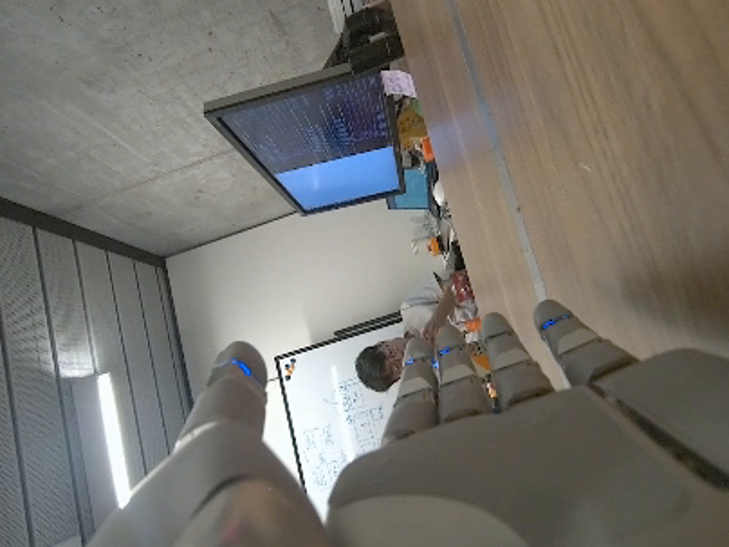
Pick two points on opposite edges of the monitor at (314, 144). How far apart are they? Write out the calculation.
Actual span ≈ 36.0 cm
Endpoints: (252, 162), (394, 122)
Apparent span = √((394 − 252)² + (162 − 122)²) = 148 px
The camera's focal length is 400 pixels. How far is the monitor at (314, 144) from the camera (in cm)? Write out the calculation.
Distance = focal length × actual span ÷ apparent span = 400 × 36.0 ÷ 148 = 97.3 cm
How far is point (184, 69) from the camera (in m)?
1.267
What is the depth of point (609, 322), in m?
0.186
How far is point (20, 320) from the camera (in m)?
1.554
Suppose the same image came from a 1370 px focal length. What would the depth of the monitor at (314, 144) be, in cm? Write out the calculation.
Distance = focal length × actual span ÷ apparent span = 1370 × 36.0 ÷ 148 = 333.2 cm
